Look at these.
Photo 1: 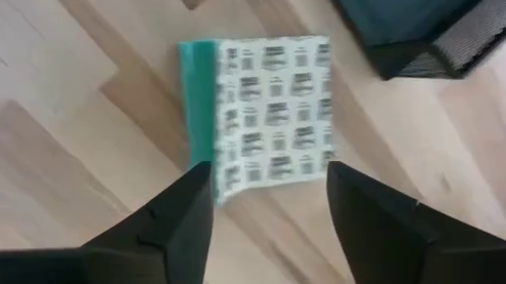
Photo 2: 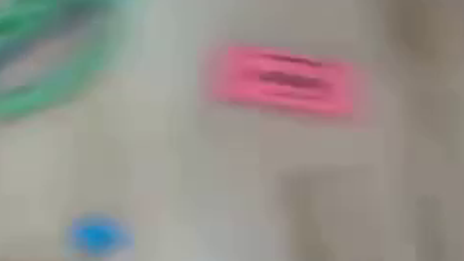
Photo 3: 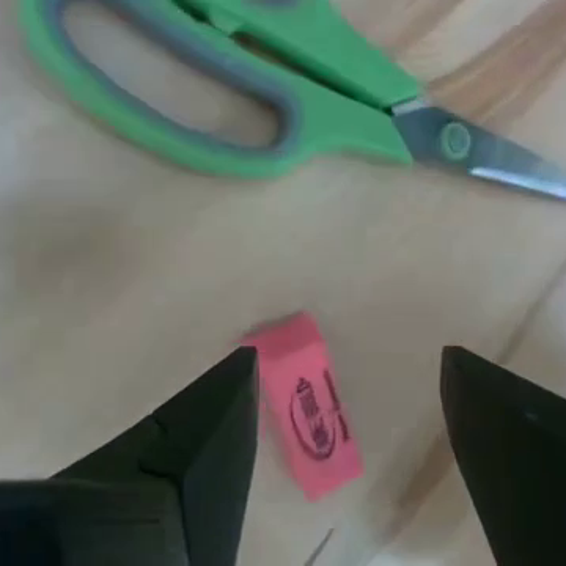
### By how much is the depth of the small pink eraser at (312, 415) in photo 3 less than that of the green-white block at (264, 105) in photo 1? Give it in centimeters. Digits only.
3.9

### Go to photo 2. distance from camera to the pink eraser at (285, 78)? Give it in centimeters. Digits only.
23.5

